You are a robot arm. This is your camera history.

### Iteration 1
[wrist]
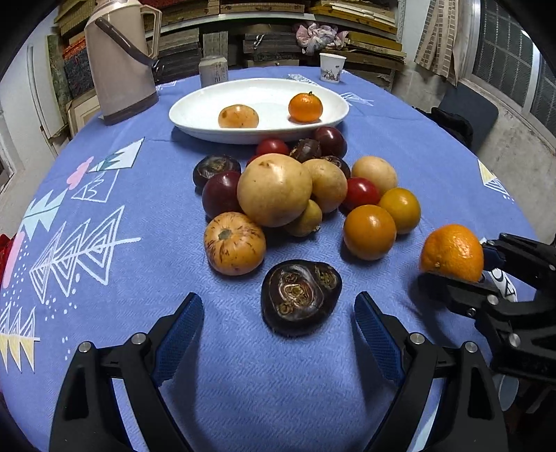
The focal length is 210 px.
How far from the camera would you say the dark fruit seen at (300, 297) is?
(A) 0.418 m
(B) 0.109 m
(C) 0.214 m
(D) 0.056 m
(B)
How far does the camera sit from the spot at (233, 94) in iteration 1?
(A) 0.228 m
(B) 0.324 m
(B)

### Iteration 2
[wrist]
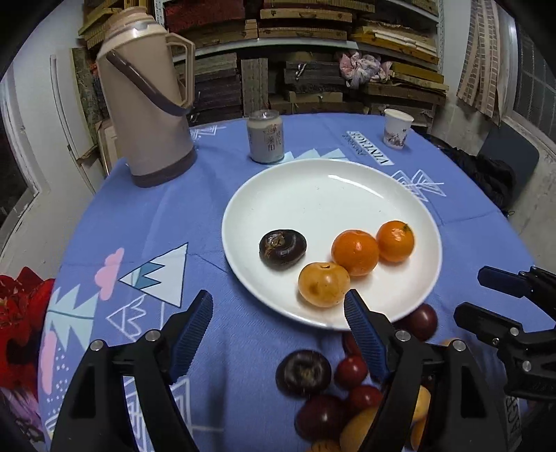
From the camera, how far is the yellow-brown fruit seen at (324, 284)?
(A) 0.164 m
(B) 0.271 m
(A)
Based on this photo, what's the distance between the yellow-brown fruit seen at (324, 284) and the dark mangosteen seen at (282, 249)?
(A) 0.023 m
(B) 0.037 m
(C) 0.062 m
(C)
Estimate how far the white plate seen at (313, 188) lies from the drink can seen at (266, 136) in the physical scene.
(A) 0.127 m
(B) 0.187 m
(A)
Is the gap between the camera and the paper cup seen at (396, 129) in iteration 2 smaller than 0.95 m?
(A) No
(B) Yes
(B)
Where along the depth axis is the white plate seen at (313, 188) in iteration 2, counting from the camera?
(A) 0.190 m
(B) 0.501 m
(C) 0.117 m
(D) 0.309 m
(D)

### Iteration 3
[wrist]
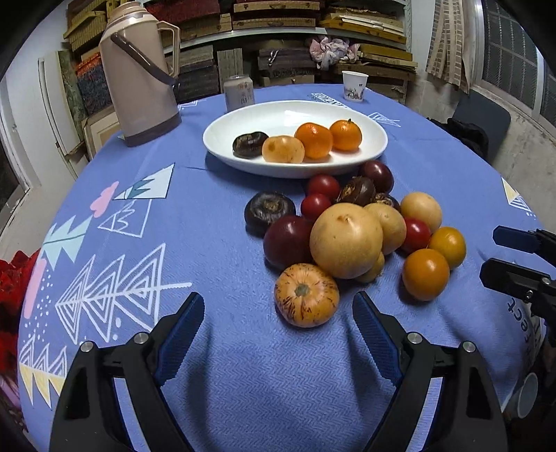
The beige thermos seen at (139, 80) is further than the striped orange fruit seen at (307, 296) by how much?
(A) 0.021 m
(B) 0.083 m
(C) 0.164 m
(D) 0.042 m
(C)
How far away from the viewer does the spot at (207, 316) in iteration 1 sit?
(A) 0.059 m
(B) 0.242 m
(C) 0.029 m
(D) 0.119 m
(D)

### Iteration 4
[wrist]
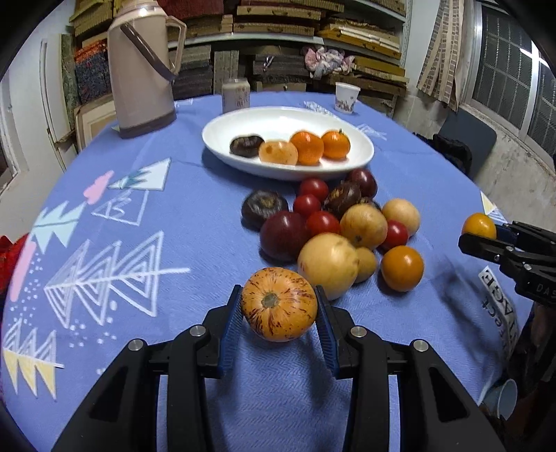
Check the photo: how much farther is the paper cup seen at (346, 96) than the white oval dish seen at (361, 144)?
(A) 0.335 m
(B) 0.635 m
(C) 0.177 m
(C)
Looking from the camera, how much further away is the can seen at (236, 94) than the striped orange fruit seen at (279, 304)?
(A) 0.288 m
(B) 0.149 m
(A)
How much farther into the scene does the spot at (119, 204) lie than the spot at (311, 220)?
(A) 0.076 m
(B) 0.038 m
(B)
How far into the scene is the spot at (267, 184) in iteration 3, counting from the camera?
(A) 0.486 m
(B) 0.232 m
(B)

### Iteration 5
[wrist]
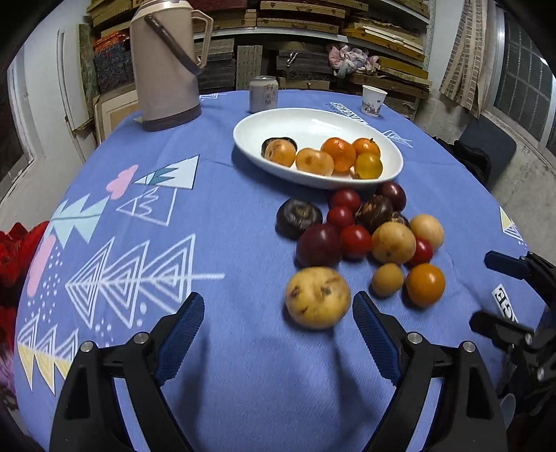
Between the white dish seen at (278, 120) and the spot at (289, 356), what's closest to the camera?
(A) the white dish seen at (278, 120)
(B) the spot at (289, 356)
(B)
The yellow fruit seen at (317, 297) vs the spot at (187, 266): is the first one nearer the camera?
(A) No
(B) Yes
(B)
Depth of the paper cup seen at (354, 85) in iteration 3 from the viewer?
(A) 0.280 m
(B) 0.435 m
(B)

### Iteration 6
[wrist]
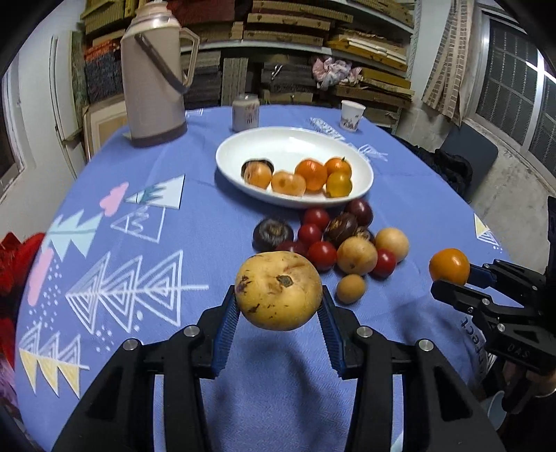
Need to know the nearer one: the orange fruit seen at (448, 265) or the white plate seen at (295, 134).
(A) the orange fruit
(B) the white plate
(A)
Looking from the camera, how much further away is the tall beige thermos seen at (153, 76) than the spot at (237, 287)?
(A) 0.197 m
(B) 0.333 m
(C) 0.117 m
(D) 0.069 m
(A)
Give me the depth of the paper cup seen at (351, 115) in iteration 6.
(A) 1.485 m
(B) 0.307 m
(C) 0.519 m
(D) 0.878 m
(C)
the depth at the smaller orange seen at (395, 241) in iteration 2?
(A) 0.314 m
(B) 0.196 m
(B)
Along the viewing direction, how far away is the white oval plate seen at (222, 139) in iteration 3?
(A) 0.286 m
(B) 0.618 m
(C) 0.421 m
(A)
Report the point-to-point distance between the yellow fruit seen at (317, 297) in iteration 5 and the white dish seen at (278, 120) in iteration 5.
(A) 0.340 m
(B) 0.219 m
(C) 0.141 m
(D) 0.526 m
(A)
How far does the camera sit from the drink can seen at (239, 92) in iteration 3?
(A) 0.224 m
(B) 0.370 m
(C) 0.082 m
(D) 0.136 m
(B)
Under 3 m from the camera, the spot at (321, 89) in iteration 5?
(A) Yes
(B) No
(A)
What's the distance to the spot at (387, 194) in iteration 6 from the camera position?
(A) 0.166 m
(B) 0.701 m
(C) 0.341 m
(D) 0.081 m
(C)
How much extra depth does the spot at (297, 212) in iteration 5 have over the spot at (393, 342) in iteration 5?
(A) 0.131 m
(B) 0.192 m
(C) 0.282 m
(A)
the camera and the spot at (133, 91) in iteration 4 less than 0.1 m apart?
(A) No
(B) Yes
(A)
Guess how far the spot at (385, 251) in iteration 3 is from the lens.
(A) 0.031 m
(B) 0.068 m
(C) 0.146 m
(C)
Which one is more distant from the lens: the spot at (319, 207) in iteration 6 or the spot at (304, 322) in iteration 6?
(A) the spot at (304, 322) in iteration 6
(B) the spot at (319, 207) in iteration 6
(B)
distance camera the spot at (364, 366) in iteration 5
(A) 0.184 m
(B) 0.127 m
(B)
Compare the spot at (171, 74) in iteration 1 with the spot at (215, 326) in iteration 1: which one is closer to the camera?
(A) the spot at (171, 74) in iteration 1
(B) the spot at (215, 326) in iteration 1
(B)
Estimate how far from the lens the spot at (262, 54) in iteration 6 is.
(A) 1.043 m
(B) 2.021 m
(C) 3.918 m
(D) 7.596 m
(A)
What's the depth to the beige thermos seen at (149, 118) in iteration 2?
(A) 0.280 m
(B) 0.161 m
(A)
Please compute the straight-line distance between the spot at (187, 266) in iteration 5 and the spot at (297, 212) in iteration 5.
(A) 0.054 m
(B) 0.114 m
(B)
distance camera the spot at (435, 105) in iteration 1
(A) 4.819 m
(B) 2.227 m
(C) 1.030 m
(C)
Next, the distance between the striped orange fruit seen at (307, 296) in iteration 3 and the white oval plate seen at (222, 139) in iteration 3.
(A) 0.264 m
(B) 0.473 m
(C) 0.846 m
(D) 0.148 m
(A)
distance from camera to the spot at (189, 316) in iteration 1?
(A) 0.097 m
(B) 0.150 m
(A)
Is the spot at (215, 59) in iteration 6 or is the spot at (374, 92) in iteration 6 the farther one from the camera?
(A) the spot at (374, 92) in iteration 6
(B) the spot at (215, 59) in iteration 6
(A)
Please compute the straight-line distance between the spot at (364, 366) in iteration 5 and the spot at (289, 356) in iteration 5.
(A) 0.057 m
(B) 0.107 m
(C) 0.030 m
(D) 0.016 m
(A)
